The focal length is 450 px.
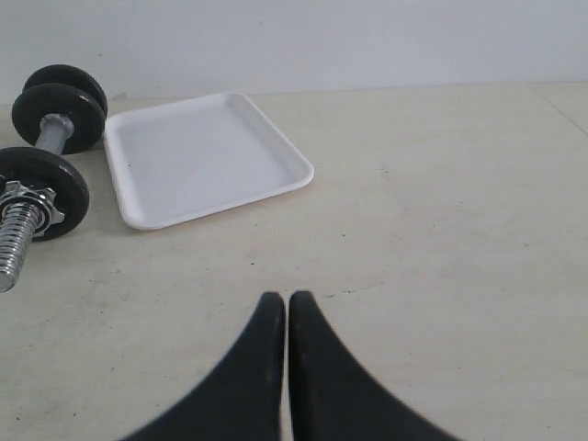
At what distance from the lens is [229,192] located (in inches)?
18.13

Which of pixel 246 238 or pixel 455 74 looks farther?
pixel 455 74

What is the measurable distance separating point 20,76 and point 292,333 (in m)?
0.68

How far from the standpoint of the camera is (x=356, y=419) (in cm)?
6.5

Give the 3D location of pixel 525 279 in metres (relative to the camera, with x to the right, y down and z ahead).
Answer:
(0.181, 0.061, 0.355)

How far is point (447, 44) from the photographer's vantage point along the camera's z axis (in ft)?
2.06

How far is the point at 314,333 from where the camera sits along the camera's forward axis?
0.09 meters

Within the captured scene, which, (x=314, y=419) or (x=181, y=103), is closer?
(x=314, y=419)

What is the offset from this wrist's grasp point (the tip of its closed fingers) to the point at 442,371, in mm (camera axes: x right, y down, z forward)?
(97, 77, 172)

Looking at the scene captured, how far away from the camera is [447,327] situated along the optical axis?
12.61 inches

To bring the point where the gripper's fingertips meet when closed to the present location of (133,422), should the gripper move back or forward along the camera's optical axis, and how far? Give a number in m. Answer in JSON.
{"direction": "forward", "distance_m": 0.154}

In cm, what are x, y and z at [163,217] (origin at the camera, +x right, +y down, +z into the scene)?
(-12.3, 1.5, 43.0)

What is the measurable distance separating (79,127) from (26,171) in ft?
0.52

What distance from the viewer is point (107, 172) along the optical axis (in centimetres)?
50.4

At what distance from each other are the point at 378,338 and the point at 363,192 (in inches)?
6.95

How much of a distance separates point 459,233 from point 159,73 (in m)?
0.46

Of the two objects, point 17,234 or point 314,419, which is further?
point 17,234

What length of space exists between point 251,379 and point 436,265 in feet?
1.05

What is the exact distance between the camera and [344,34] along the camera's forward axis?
2.011 feet

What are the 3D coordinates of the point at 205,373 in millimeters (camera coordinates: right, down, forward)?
(-57, 112, 297)

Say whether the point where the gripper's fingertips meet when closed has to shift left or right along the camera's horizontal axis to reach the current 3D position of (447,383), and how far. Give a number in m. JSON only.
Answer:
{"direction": "right", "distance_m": 0.098}

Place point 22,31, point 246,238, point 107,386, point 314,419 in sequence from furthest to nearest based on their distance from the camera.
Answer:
point 22,31
point 246,238
point 107,386
point 314,419

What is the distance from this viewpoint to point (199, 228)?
1.378ft

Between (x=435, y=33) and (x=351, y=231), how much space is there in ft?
1.18

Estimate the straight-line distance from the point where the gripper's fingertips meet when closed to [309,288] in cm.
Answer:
23.6

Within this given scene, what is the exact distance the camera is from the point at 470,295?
0.34m

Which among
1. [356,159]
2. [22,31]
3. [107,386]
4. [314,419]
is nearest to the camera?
[314,419]
